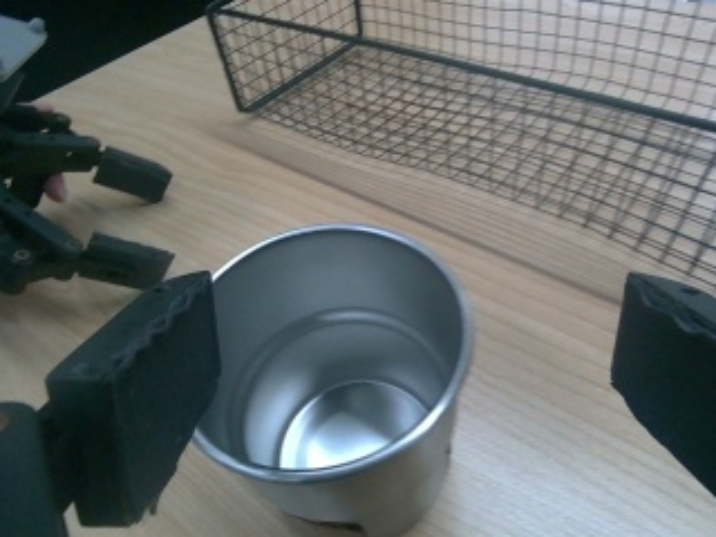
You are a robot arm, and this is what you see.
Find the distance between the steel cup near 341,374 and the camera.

19.4 cm

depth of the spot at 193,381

8.4 cm

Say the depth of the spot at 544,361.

20.2 cm

